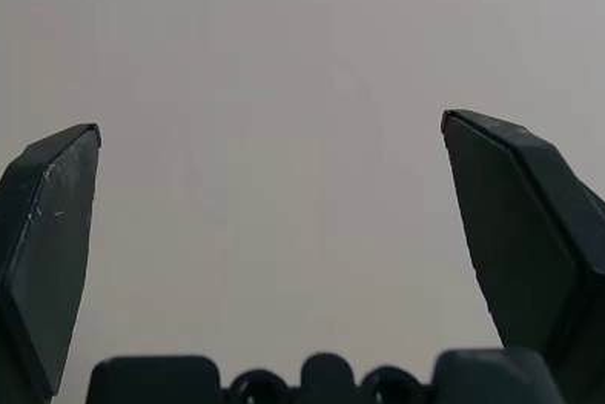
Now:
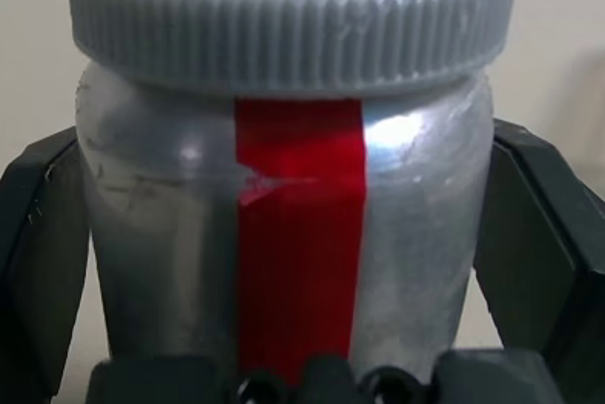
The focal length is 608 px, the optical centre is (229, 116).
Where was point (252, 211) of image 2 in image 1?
out of view
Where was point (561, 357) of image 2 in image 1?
on the gripper
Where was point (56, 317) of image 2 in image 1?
on the gripper
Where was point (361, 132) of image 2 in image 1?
out of view
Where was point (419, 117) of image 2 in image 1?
out of view
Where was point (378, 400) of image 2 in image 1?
on the gripper
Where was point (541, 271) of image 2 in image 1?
on the gripper
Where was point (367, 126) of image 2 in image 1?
out of view
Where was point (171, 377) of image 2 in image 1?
on the gripper
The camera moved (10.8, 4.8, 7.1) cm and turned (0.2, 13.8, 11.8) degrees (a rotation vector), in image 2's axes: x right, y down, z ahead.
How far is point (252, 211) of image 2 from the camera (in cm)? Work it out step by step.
Same point in image 1: out of view, so can't triangulate
Depth by eye ≈ 7.7 cm
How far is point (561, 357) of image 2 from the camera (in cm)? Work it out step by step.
Same point in image 1: it moves with the camera, so can't triangulate
Depth by eye ≈ 8.5 cm
